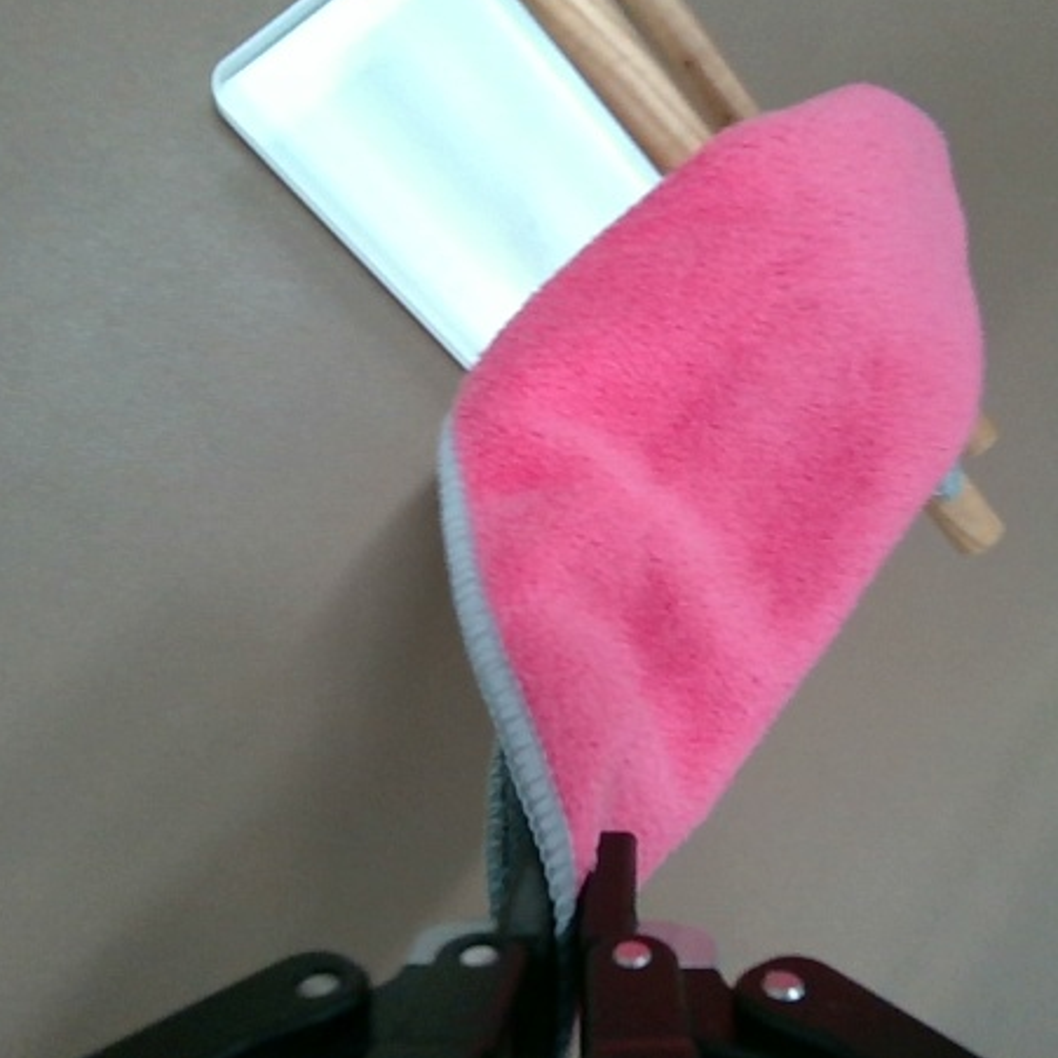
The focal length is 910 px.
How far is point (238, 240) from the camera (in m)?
0.282
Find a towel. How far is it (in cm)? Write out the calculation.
Pixel: (707, 430)
Opposite edges: (491, 345), (855, 603)
Size in pixels = √((855 - 491)² + (603 - 345)²) = 446 px
Actual size ≈ 9.0 cm
Distance = focal length × actual size / size in pixels = 910 × 9.0 / 446 = 18.4 cm
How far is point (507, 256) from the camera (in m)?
0.319
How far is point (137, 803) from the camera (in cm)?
27.5
